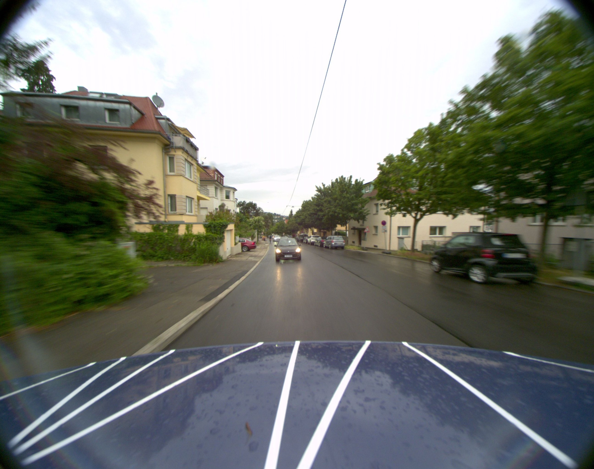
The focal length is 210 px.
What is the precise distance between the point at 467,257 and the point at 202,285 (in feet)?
28.4

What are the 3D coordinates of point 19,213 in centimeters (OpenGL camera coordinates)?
(-577, 49, -432)

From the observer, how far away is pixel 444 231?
86.1ft

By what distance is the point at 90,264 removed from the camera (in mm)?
4858

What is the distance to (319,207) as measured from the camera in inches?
1398

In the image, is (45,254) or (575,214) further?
(575,214)

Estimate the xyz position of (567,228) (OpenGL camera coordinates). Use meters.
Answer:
(16.25, 0.47, -12.61)

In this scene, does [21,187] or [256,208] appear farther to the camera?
[256,208]

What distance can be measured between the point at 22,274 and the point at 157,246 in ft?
32.6

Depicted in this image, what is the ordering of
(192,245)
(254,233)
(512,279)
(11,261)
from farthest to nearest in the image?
1. (254,233)
2. (192,245)
3. (512,279)
4. (11,261)

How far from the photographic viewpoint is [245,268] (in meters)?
11.1

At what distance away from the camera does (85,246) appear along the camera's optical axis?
5.25 m

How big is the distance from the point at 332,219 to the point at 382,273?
19822 mm

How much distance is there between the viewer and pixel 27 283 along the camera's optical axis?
3.27 m

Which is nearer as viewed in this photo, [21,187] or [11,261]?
[11,261]

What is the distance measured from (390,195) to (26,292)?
52.8ft

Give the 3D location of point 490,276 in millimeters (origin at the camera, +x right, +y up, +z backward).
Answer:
(5425, -1124, -5867)

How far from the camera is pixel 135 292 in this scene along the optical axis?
479cm

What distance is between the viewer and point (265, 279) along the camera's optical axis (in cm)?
828

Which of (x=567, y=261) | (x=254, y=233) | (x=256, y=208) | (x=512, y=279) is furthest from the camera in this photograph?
(x=256, y=208)

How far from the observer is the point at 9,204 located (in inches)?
171

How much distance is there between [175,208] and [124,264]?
13015mm

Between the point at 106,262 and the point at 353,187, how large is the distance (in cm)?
2622
